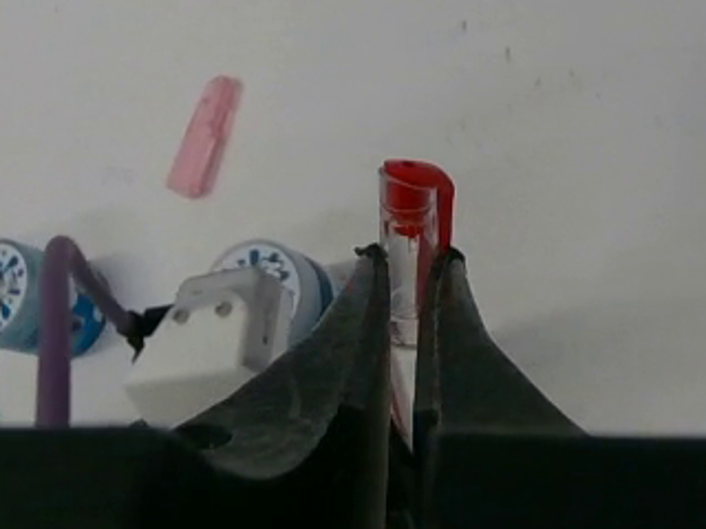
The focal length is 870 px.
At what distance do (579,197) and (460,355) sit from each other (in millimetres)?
386

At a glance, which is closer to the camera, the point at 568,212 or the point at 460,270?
the point at 460,270

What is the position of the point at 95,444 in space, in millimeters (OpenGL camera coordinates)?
(-10, -7, -36)

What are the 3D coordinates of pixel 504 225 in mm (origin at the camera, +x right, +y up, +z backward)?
(85, 22, -481)

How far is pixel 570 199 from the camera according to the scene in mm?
467

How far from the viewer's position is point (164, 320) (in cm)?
34.0

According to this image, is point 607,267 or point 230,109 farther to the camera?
point 230,109

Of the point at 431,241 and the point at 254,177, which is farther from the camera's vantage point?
the point at 254,177

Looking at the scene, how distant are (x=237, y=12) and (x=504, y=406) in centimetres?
56.5

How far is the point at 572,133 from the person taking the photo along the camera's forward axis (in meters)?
0.475

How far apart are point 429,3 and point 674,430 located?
296 millimetres

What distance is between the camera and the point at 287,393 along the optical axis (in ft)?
0.296

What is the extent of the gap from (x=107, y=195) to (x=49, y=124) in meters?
0.089

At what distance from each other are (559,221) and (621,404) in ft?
0.335

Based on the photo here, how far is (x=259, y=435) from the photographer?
0.078 meters

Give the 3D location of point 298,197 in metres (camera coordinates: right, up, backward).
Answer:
(-0.033, 0.043, -0.545)

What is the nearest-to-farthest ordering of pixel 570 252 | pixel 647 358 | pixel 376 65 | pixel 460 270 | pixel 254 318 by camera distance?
pixel 460 270, pixel 254 318, pixel 647 358, pixel 570 252, pixel 376 65

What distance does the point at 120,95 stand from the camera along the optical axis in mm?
633

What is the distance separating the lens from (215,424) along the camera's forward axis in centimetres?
8.3

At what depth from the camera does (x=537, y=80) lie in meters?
0.492

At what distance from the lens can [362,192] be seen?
526 mm

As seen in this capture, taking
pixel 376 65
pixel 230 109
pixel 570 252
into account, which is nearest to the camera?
pixel 570 252

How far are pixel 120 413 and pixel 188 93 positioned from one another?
0.216 meters
